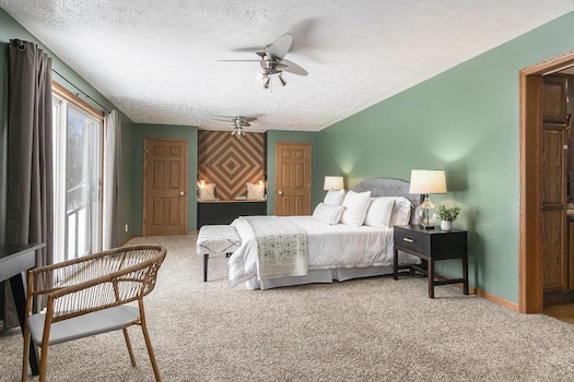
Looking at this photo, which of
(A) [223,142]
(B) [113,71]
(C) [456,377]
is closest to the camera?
(C) [456,377]

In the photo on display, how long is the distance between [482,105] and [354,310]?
240cm

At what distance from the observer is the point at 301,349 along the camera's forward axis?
8.03 ft

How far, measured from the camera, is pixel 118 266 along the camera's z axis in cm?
223

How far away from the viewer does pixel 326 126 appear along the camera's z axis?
25.9 feet

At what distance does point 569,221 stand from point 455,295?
1.35 metres

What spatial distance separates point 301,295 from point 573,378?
2271 mm

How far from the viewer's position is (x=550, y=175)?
10.6 feet

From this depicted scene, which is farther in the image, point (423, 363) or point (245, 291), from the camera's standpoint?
point (245, 291)

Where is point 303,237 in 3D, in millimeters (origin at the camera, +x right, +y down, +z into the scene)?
(193, 524, 4004)

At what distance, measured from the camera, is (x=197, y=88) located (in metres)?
4.90

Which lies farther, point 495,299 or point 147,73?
point 147,73

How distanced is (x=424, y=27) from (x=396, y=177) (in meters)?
2.52

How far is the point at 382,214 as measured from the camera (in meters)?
4.48

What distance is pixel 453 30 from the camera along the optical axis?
2.87m

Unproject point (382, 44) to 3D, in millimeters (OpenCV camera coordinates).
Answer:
(887, -1368, 3205)

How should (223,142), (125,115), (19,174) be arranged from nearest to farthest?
1. (19,174)
2. (125,115)
3. (223,142)

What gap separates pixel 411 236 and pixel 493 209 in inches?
33.3

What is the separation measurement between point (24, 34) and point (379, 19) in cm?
292

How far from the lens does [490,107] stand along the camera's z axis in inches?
132

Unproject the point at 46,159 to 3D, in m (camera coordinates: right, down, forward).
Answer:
(-2.03, -0.27, 3.11)

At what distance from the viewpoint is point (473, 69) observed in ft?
11.6

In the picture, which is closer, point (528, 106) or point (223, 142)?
point (528, 106)
